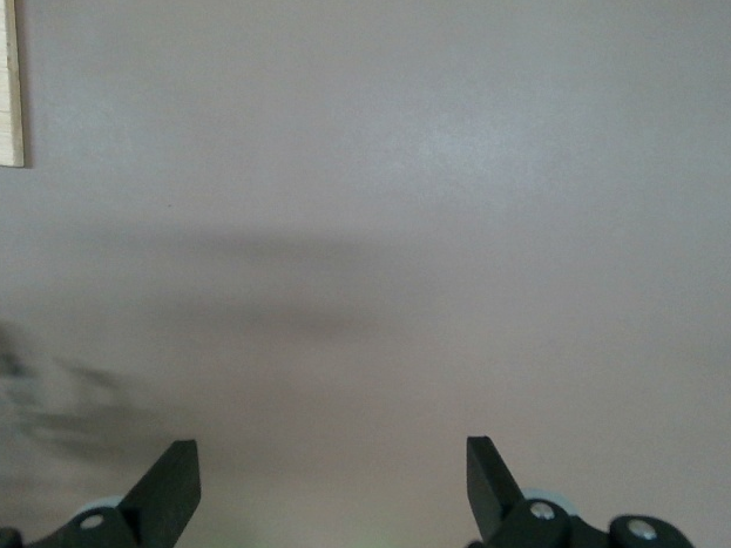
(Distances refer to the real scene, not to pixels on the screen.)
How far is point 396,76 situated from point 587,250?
31.1 cm

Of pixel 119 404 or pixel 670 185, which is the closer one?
pixel 670 185

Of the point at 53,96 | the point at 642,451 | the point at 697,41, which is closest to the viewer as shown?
the point at 697,41

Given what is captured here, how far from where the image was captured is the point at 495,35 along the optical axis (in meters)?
0.52

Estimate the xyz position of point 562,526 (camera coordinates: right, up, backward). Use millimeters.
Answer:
(43, -56, -99)

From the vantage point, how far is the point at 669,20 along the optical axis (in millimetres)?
504

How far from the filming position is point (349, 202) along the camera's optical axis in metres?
0.56

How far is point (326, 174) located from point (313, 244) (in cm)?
8.8

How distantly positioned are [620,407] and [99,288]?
70.0cm

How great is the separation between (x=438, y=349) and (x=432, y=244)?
0.14m

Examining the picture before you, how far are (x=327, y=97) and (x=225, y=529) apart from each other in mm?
608

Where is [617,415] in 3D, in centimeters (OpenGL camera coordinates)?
(33.1, -18.7, -59.0)

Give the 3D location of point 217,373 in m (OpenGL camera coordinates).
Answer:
(-0.198, -0.134, -0.605)

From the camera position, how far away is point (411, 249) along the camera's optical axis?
564 millimetres

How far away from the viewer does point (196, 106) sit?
545mm

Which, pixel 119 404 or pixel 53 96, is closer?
pixel 53 96

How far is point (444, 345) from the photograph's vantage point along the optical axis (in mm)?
584

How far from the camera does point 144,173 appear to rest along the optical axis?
562 millimetres

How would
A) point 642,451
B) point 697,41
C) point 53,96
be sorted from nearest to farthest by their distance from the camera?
1. point 697,41
2. point 53,96
3. point 642,451

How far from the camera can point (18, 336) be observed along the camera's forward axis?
608 mm

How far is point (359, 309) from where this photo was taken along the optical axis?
0.58 metres

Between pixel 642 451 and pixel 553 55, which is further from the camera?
pixel 642 451

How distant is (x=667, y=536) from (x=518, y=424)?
0.55 meters
